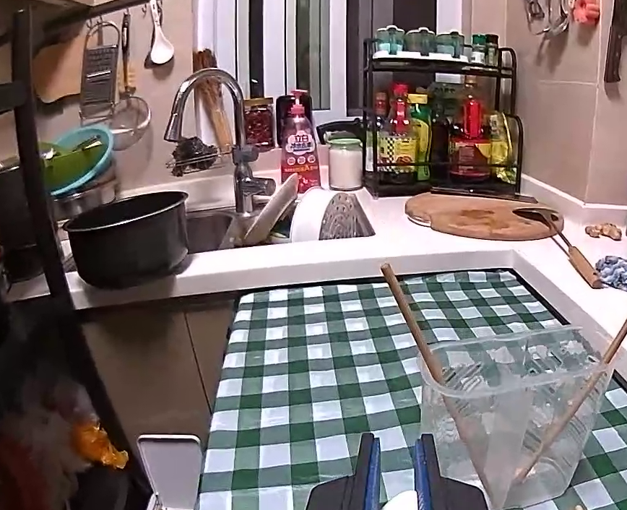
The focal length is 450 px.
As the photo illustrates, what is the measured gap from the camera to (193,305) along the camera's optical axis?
757mm

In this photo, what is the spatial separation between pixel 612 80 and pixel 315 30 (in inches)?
33.07

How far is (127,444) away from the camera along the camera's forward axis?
0.833 meters

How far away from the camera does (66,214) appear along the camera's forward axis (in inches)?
41.29

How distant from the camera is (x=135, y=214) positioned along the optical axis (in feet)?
2.664

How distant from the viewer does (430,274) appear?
0.761m

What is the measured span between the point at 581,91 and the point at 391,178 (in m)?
0.512

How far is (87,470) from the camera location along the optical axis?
2.549 feet

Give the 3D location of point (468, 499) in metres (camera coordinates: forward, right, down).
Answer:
(0.079, 0.031, 0.051)

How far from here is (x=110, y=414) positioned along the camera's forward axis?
80.8 cm

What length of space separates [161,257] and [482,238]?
1.864ft

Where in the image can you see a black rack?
(40, 154)

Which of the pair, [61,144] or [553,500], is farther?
[61,144]

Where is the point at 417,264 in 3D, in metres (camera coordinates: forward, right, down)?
(0.745, 0.177, 0.014)

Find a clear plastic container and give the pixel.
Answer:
(513, 415)

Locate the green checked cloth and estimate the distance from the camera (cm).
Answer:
(312,385), 50.6 cm

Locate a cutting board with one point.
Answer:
(483, 214)

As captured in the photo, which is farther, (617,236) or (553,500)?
(617,236)

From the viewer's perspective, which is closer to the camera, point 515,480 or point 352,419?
point 515,480

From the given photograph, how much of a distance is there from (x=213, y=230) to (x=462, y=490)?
0.988 meters

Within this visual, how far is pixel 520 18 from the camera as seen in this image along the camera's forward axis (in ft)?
3.301
